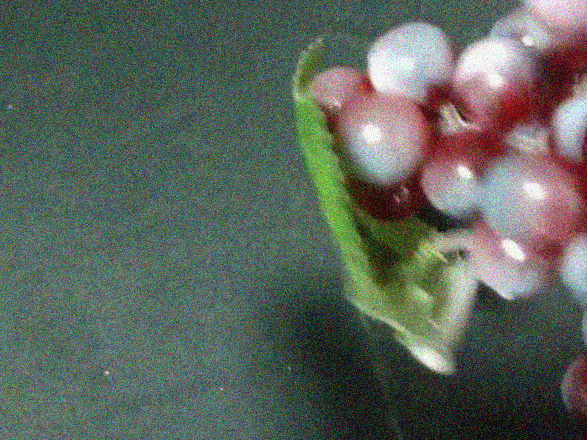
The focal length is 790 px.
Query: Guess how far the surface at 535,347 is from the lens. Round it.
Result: 0.22 m
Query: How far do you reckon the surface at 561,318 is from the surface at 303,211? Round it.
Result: 0.08 m
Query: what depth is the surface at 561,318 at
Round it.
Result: 0.22 m
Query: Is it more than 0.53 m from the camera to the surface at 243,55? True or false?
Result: false
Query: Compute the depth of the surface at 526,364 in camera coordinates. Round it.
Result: 0.22 m
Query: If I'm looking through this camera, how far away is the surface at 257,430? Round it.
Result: 0.23 m
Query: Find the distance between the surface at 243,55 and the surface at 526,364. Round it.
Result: 0.12 m
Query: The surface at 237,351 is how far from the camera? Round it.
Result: 0.23 m
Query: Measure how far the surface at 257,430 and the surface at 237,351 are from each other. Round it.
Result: 0.02 m
